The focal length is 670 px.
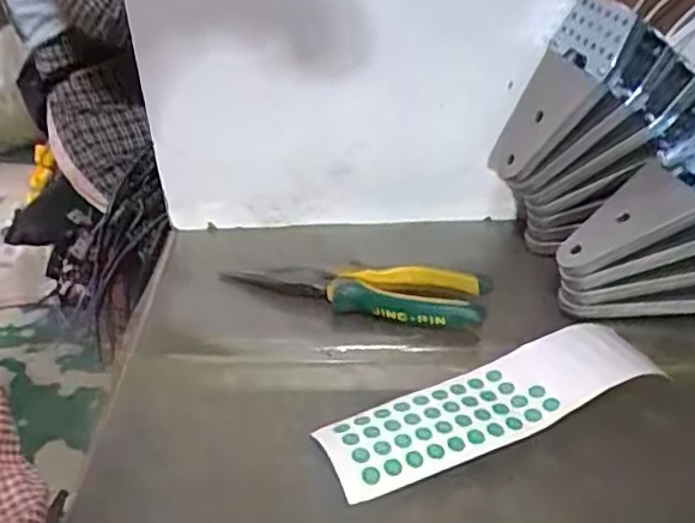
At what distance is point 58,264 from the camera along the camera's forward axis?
3.782 feet

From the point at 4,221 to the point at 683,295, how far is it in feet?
7.035

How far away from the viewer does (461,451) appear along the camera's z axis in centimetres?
36.9

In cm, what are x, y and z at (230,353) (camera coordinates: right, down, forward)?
(-7.6, 6.0, 43.7)

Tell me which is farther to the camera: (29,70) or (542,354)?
(29,70)

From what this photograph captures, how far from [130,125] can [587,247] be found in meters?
0.810

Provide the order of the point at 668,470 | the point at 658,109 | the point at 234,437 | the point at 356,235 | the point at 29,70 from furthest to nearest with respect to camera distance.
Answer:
1. the point at 29,70
2. the point at 356,235
3. the point at 658,109
4. the point at 234,437
5. the point at 668,470

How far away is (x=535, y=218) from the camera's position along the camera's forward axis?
0.524 metres

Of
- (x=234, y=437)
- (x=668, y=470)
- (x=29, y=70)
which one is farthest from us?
(x=29, y=70)

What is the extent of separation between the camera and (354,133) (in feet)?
1.661

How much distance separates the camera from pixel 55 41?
1.021m

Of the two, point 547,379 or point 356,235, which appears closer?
point 547,379

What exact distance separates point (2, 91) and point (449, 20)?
2.350m

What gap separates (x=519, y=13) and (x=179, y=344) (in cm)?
32.3

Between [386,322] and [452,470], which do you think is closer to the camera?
[452,470]

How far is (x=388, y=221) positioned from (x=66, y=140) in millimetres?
719

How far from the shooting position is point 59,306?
1772 mm

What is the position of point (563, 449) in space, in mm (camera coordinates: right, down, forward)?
(120, 104, 371)

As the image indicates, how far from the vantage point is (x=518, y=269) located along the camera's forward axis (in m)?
0.536

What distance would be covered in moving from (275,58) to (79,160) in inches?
29.21

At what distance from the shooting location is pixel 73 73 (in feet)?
3.407

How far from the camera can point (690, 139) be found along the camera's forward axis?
45.2 centimetres

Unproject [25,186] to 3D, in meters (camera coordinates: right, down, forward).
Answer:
(-1.064, -0.248, 2.216)
